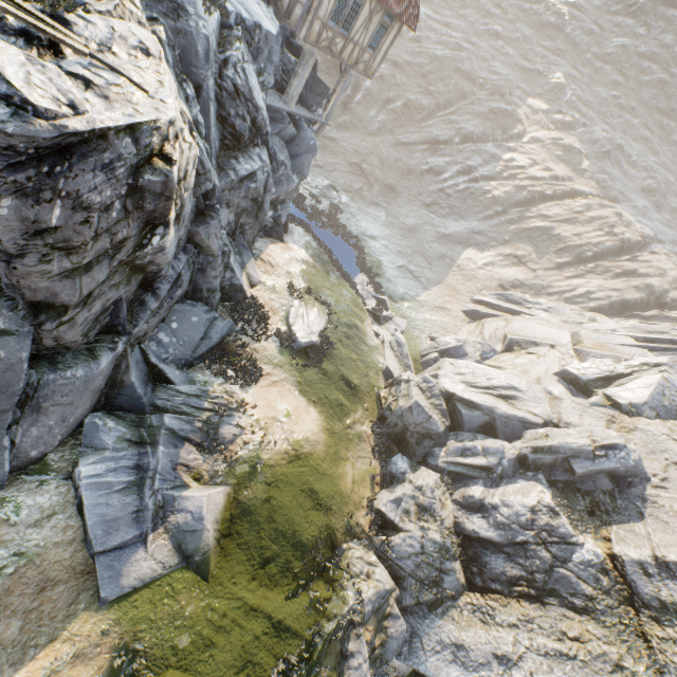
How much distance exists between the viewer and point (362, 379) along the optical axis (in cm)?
1745

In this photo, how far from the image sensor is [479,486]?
1420 centimetres

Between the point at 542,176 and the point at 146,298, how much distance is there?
4996cm

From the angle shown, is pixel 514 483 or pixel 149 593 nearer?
pixel 149 593

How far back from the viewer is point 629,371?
1822cm

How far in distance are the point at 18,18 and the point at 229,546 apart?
1052 cm

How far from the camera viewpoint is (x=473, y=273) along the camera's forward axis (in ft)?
106

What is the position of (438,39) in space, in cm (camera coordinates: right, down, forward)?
(1413, -4224, 4784)

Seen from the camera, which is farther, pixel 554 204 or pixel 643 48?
pixel 643 48

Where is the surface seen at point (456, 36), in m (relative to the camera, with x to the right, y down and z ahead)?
(17.80, -45.59, 51.09)

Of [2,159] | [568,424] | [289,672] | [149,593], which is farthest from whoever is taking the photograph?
[568,424]

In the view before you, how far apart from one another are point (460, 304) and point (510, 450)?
16.5 meters

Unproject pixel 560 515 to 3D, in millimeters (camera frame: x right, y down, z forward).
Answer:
(8015, 6408, 12242)

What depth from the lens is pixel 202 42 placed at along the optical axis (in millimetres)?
9258

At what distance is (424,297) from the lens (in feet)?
91.4

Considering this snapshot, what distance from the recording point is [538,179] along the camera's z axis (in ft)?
139

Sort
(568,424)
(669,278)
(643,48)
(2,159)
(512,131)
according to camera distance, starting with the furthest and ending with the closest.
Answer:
(643,48) → (512,131) → (669,278) → (568,424) → (2,159)

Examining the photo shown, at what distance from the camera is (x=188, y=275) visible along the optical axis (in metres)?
9.91

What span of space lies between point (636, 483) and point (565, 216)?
118 feet

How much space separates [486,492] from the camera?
45.6ft

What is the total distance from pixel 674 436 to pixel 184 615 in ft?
63.8

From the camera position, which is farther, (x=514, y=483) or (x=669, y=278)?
(x=669, y=278)

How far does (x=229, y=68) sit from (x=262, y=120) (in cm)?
267
